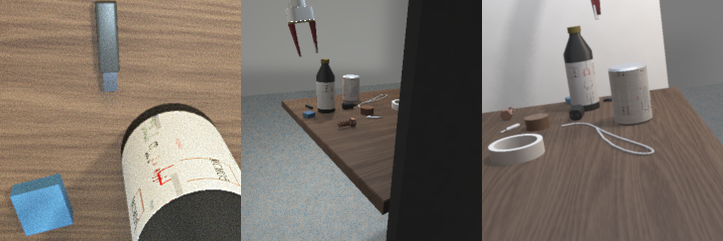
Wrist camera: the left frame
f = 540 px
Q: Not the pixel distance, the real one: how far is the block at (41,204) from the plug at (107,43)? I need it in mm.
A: 109
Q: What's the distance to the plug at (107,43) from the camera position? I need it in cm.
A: 31.6
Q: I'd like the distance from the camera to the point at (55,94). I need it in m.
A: 0.336
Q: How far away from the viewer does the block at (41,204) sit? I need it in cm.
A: 34.5
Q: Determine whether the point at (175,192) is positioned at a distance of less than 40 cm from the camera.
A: yes
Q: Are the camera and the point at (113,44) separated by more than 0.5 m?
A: no
